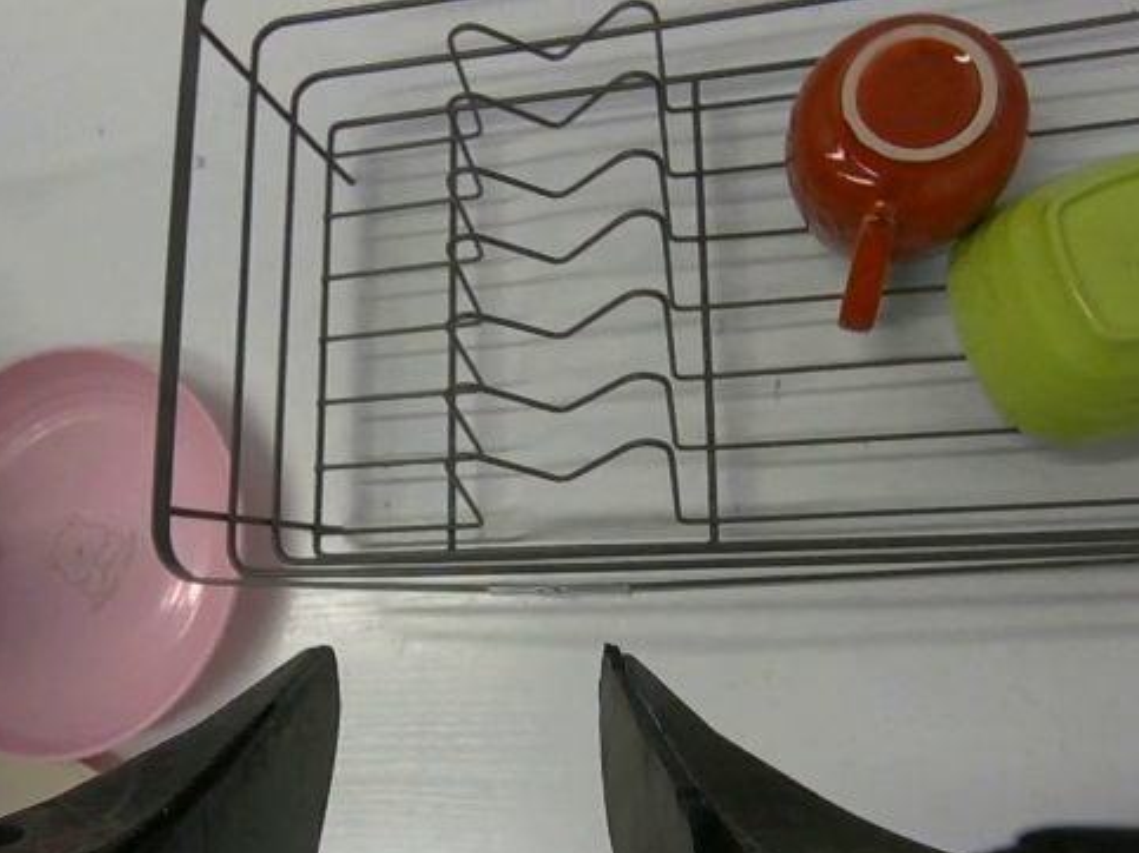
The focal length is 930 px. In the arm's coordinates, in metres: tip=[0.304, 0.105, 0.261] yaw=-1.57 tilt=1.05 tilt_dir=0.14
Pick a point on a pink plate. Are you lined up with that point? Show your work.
Pink plate: pixel (45, 635)
Where the gripper would land if it went straight down: (634, 692)
Error right in the picture ≈ -0.290 m
Error up in the picture ≈ 0.028 m
Picture right, in the arm's axes = (cos(yaw), sin(yaw)) = (cos(-1.57), sin(-1.57)) = (0.001, -1.000)
Picture up, in the arm's axes = (-sin(yaw), cos(yaw)) = (1.000, 0.001)
Move = error right × picture right + error up × picture up = -0.290 × (0.001, -1.000) + 0.028 × (1.000, 0.001) = (0.028, 0.290) m
New position = tip + move = (0.304, 0.105) + (0.028, 0.290) = (0.332, 0.395) m
Length of the move = √(0.028² + 0.290²) = 0.291 m
Lined up (within 0.02 m)? 0.291 ≥ 0.02, so no
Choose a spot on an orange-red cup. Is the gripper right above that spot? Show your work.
Orange-red cup: pixel (911, 116)
Where the gripper would land if it went straight down: (634, 692)
Error right in the picture ≈ 0.109 m
Error up in the picture ≈ 0.196 m
Picture right, in the arm's axes = (cos(yaw), sin(yaw)) = (cos(-1.57), sin(-1.57)) = (0.001, -1.000)
Picture up, in the arm's axes = (-sin(yaw), cos(yaw)) = (1.000, 0.001)
Move = error right × picture right + error up × picture up = 0.109 × (0.001, -1.000) + 0.196 × (1.000, 0.001) = (0.196, -0.109) m
New position = tip + move = (0.304, 0.105) + (0.196, -0.109) = (0.500, -0.004) m
Length of the move = √(0.196² + (-0.109)²) = 0.224 m
Lined up (within 0.02 m)? 0.224 ≥ 0.02, so no
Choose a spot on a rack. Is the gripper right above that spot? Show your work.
Rack: pixel (465, 291)
Where the gripper would land if it went straight down: (634, 692)
Error right in the picture ≈ -0.074 m
Error up in the picture ≈ 0.186 m
Picture right, in the arm's axes = (cos(yaw), sin(yaw)) = (cos(-1.57), sin(-1.57)) = (0.001, -1.000)
Picture up, in the arm's axes = (-sin(yaw), cos(yaw)) = (1.000, 0.001)
Move = error right × picture right + error up × picture up = -0.074 × (0.001, -1.000) + 0.186 × (1.000, 0.001) = (0.186, 0.074) m
New position = tip + move = (0.304, 0.105) + (0.186, 0.074) = (0.490, 0.179) m
Length of the move = √(0.186² + 0.074²) = 0.200 m
Lined up (within 0.02 m)? 0.200 ≥ 0.02, so no
